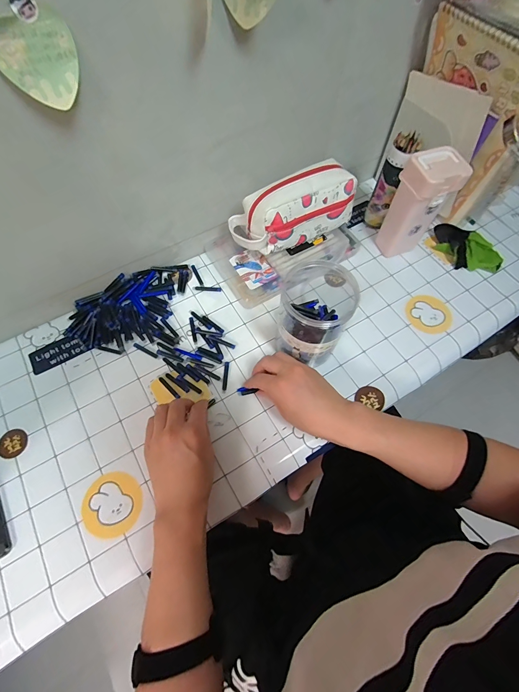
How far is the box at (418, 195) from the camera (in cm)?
54.5
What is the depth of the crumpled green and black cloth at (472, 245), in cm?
60.3
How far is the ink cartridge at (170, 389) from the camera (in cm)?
48.6
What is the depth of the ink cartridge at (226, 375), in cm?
49.8
